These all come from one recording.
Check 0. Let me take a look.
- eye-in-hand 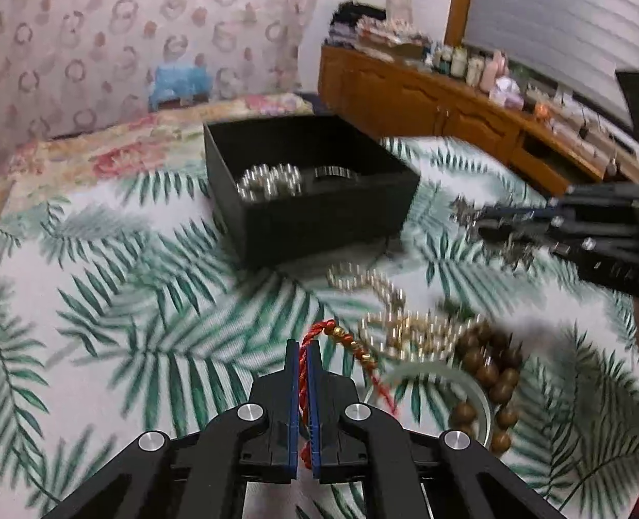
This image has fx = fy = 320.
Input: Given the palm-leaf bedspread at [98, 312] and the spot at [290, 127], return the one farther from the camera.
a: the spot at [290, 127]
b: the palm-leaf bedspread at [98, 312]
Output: a
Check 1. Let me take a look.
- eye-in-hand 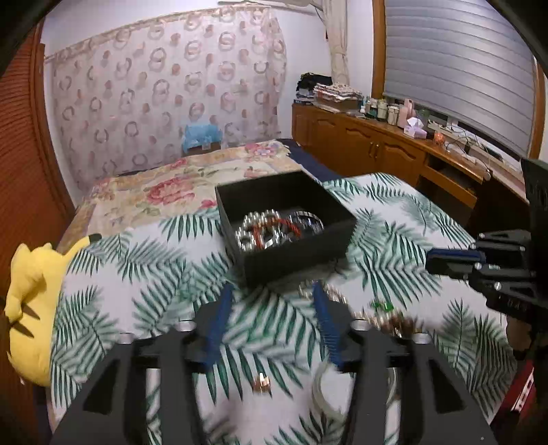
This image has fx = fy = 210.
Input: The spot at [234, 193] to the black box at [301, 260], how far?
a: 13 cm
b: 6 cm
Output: a
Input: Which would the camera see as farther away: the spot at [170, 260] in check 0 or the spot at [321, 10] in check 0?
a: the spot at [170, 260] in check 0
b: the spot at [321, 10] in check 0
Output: b
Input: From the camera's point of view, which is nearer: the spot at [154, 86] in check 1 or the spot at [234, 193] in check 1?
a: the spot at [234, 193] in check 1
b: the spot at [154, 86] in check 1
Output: a
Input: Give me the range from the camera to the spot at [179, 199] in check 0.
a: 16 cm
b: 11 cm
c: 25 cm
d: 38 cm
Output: c
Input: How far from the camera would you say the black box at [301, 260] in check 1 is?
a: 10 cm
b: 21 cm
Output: b
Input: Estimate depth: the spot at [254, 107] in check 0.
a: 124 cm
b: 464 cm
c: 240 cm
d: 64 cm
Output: a
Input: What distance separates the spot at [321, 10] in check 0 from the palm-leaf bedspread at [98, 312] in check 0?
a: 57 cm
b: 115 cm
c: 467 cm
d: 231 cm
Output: d
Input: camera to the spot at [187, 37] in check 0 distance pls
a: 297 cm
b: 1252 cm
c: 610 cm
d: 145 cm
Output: d
